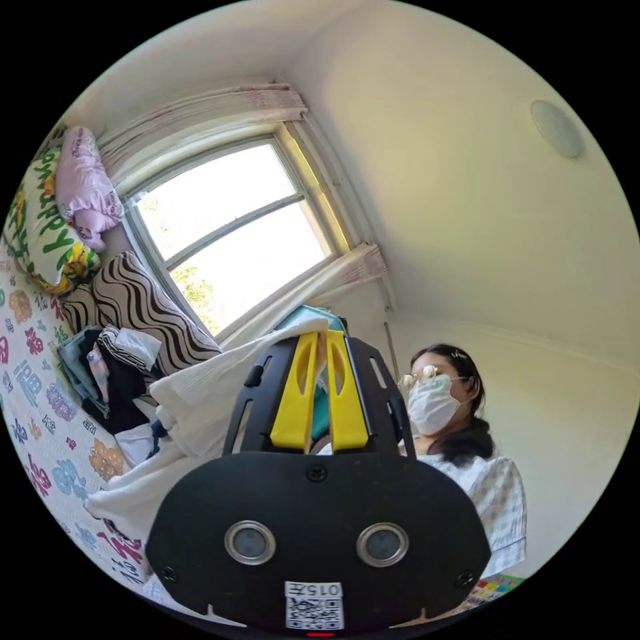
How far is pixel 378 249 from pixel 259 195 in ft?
4.820

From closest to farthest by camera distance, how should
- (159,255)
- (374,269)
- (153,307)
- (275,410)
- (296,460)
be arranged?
(296,460) < (275,410) < (153,307) < (159,255) < (374,269)

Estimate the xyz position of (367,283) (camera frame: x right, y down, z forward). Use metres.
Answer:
(0.534, -0.504, 2.140)

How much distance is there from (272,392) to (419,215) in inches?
83.41

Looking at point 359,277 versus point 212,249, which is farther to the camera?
point 359,277

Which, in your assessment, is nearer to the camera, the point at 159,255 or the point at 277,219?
the point at 159,255

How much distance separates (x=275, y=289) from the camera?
1.835m

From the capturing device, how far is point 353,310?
2.049m

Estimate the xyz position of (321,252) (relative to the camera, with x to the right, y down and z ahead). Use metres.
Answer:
(-0.008, -0.870, 2.127)

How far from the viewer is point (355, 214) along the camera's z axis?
1998mm

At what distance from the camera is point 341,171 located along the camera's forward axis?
1.759 m

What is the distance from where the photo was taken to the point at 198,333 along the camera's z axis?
1.071 m

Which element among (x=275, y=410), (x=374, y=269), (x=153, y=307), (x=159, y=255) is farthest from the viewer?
(x=374, y=269)

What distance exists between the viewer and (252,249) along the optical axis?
167.4 centimetres

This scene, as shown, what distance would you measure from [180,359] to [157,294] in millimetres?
448

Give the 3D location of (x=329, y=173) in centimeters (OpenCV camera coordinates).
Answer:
(8.6, -177.1, 176.5)

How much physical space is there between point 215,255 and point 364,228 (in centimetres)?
169.4

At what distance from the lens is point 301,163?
5.497 feet

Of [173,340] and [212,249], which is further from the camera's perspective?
[212,249]

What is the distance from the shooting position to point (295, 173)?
1766mm

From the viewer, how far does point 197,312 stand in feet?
4.774

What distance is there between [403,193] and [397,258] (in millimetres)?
776

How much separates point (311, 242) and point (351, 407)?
220.2 cm
